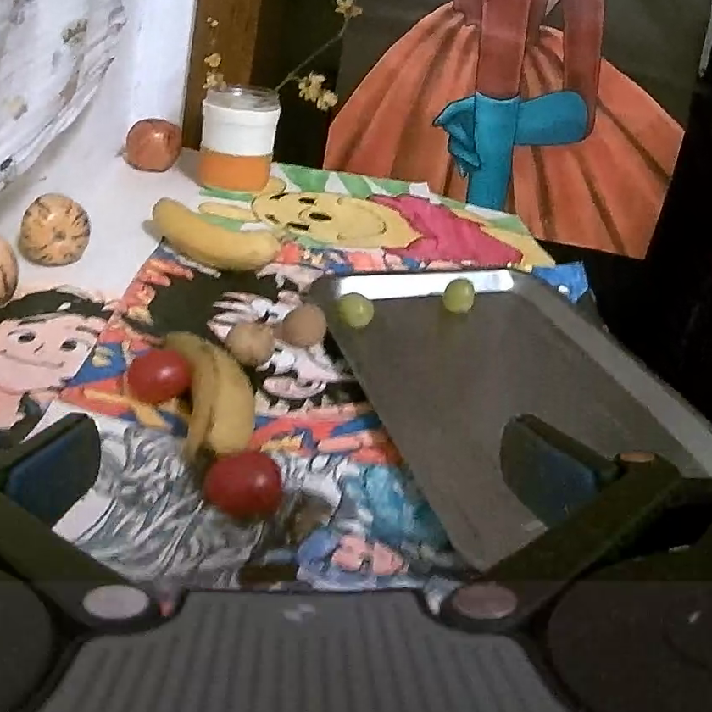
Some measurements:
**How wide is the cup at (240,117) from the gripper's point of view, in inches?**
3.1 inches

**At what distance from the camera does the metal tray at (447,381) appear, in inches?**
14.8 inches

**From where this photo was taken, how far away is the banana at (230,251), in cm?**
46.8 centimeters

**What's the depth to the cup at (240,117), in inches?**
24.9 inches

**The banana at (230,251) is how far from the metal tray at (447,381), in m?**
0.188 meters

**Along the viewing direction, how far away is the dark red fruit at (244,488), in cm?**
24.1 centimeters

